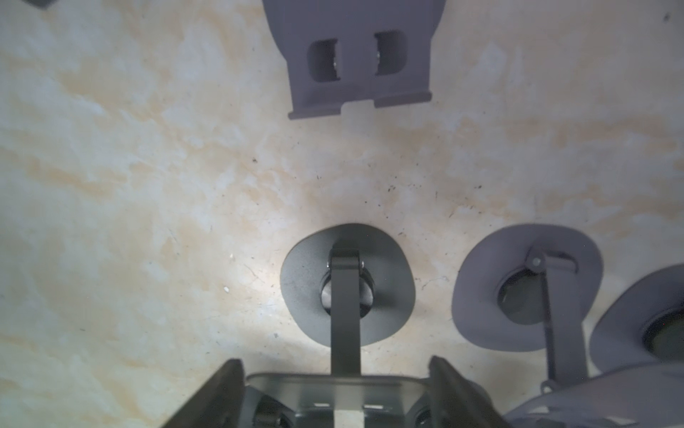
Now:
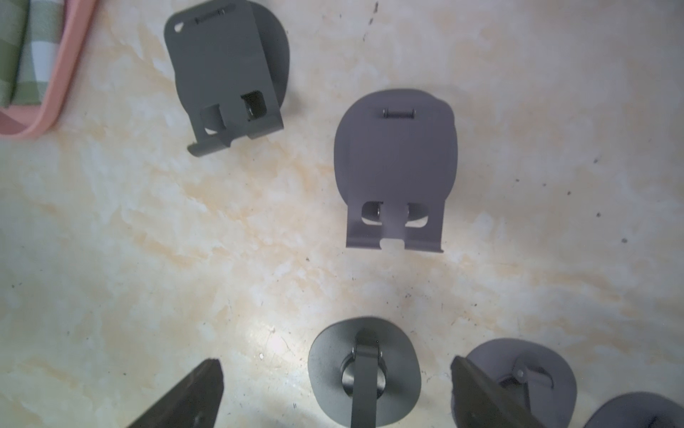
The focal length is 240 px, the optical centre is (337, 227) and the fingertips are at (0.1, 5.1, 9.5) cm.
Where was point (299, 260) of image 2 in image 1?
[244, 163]
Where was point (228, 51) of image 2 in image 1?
out of view
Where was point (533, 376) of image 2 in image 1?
[552, 263]
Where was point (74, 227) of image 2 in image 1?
out of view
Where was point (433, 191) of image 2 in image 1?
[414, 12]
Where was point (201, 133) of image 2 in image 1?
out of view
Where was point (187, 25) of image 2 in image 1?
out of view
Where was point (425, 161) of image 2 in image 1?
out of view
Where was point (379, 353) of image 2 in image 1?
[360, 264]
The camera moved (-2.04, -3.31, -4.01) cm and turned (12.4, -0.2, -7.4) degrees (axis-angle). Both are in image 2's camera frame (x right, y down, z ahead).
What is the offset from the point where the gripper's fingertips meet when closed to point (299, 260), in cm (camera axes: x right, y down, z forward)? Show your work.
In image 1: (244, 163)
Lens distortion: small, but non-square pixels can throw off triangulation
Estimated depth ≈ 17.9 cm
Right of the camera ≈ -2.8 cm
Down from the camera ≈ 2.3 cm
Offset = (right, down, depth) - fingertips = (-2.8, 2.3, 17.9) - (0.1, 5.1, 9.5) = (-2.9, -2.8, 8.4) cm
Between the fingers? no
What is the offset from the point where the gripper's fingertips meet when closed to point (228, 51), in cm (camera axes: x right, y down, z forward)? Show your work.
In image 1: out of view, so can't triangulate
Estimated depth ≈ 15.0 cm
Right of the camera ≈ -6.8 cm
Down from the camera ≈ -10.2 cm
Offset = (right, down, depth) - fingertips = (-6.8, -10.2, 15.0) - (0.1, 5.1, 9.5) = (-6.9, -15.3, 5.5) cm
Between the fingers? no
